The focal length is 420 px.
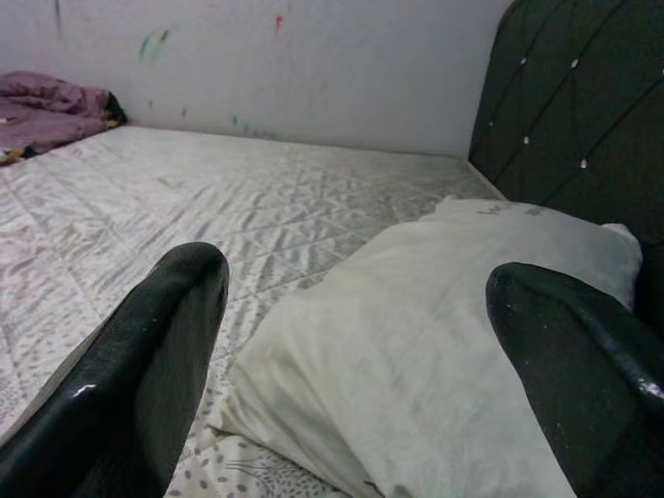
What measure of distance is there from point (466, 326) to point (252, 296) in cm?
37.0

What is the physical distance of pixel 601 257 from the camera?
20.28 inches

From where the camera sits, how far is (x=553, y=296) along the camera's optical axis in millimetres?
79

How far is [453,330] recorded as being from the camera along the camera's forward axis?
0.348 meters

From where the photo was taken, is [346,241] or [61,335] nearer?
[61,335]

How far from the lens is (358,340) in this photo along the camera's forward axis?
36.1 cm

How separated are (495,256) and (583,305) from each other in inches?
15.33

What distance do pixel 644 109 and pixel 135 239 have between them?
35.37 inches

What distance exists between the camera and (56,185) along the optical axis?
0.963 m

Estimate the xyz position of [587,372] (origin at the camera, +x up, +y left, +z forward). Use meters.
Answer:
(-0.020, -0.041, 0.068)

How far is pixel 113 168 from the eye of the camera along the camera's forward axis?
110.2cm

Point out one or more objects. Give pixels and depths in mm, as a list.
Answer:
- pillow (447, 332): 348 mm

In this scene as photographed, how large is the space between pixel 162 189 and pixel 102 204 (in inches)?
5.76

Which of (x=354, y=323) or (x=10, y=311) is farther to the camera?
(x=10, y=311)

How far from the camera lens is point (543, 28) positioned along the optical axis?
3.453 ft

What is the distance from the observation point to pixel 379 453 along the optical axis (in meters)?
0.297

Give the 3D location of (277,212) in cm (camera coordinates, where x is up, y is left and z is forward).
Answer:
(7.9, 12.9, 93.6)

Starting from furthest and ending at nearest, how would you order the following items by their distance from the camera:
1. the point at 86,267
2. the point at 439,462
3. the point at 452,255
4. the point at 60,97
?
1. the point at 60,97
2. the point at 86,267
3. the point at 452,255
4. the point at 439,462
